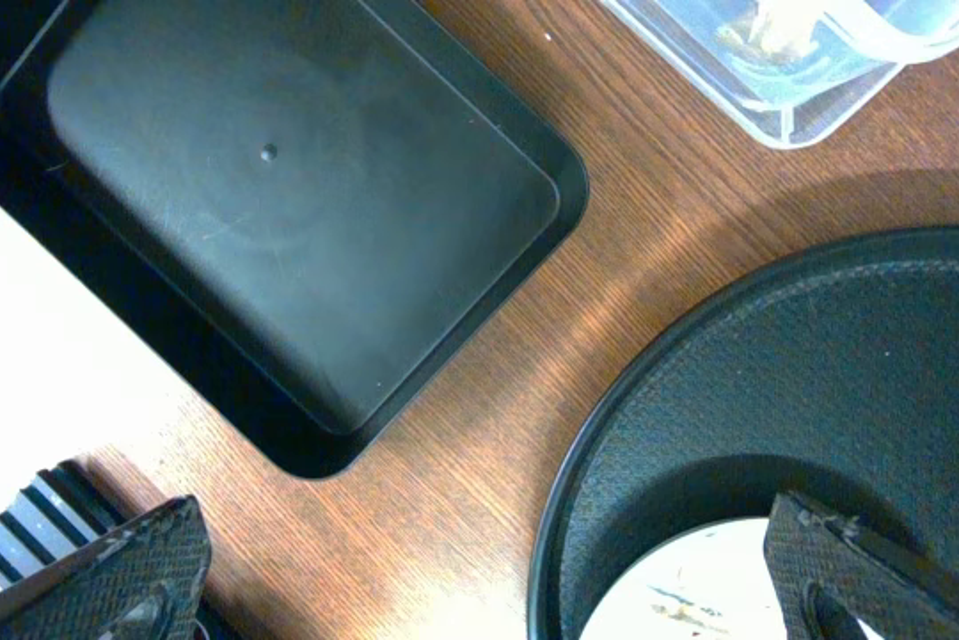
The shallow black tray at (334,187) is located 22.2 cm from the end effector's fingertips.
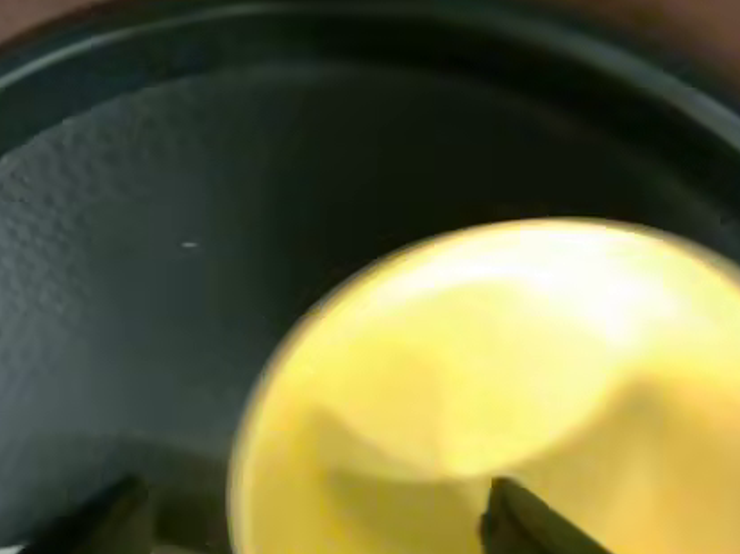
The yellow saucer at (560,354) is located 9.4 cm from the end effector's fingertips.
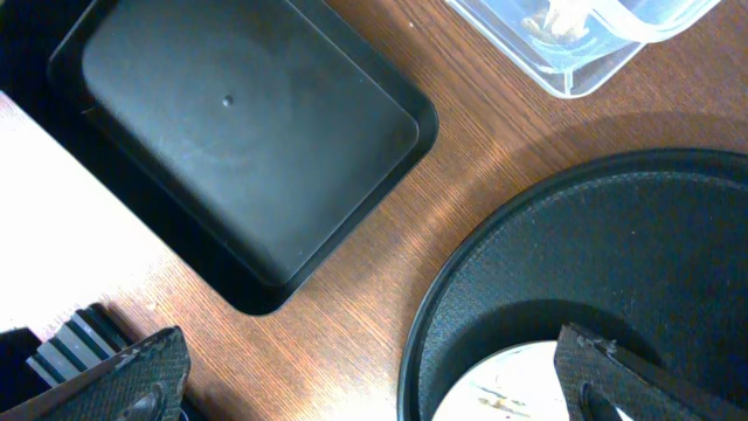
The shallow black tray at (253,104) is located 23.3 cm from the end effector's fingertips.
